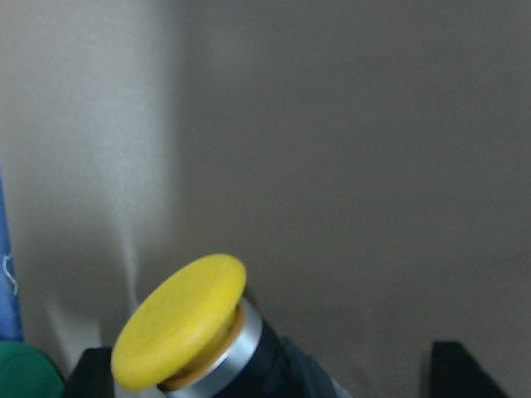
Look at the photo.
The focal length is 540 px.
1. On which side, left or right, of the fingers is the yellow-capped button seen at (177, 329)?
Left
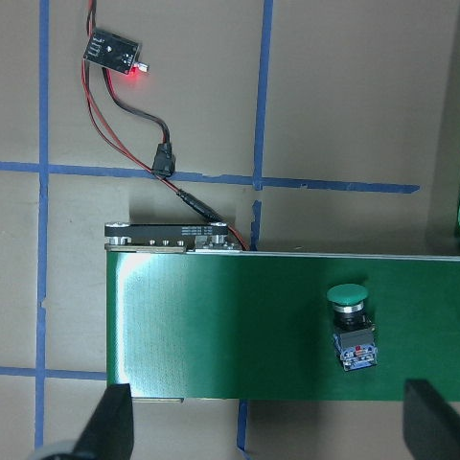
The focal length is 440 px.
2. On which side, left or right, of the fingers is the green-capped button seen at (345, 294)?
Right
